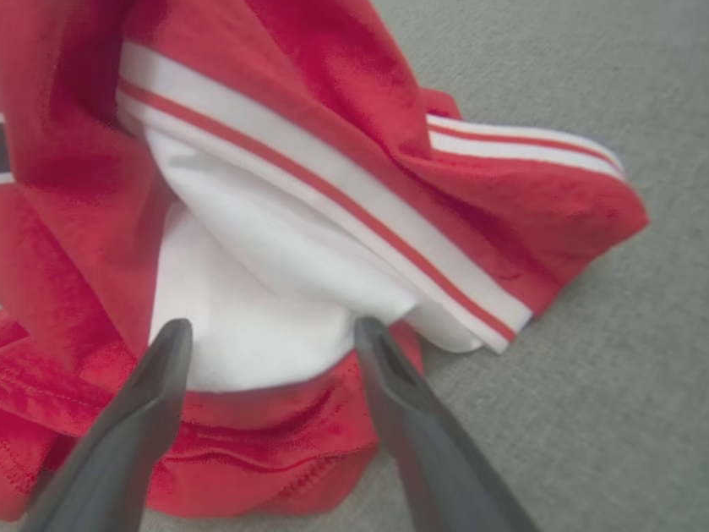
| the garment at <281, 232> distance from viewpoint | 10.4 centimeters. |
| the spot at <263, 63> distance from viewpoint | 9.8 centimeters. |
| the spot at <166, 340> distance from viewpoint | 8.4 centimeters. |
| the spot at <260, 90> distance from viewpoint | 9.7 centimeters. |
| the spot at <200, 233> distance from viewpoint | 11.6 centimeters. |
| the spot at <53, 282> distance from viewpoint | 10.3 centimeters. |
